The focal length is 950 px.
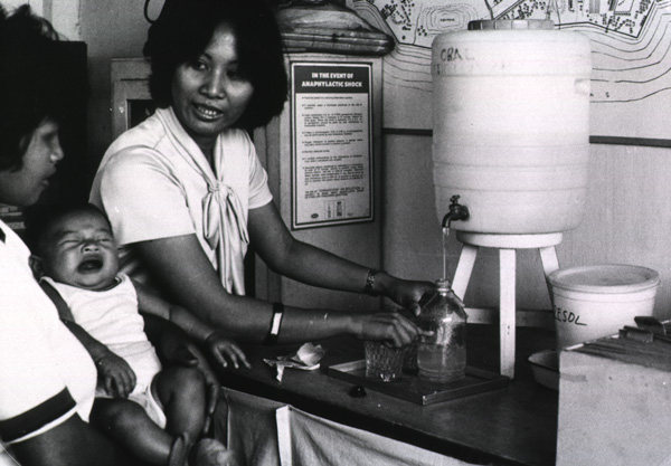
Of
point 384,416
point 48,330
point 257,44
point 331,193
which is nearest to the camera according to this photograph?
point 48,330

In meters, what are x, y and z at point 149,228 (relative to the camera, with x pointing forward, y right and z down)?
(2.45, -0.48, -0.01)

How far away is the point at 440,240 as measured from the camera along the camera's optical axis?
331cm

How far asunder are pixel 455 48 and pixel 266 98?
2.56 feet

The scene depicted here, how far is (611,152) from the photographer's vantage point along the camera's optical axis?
2809 mm

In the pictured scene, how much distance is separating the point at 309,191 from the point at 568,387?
162cm

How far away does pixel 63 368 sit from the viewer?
1728 millimetres

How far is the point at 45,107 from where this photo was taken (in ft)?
5.69

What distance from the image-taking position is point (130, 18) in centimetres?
423

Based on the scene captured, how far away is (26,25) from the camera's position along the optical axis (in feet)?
5.74

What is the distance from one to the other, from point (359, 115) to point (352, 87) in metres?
0.10

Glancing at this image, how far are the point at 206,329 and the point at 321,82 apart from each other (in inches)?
41.6

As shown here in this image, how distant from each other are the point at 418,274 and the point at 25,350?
201 cm

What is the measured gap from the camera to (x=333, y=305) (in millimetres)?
3309

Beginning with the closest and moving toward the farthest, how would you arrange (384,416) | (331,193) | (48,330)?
1. (48,330)
2. (384,416)
3. (331,193)

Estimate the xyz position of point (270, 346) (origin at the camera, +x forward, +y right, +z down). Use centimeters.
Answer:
(264, -18, 32)

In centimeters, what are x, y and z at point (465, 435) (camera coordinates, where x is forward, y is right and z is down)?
(191, 26, 41)

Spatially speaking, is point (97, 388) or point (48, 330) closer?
point (48, 330)

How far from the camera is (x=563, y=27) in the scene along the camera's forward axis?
2.86m

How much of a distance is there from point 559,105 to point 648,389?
0.84 meters

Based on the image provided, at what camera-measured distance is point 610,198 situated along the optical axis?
284 centimetres

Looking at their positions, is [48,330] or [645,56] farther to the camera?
[645,56]

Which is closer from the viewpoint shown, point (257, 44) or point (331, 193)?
point (257, 44)
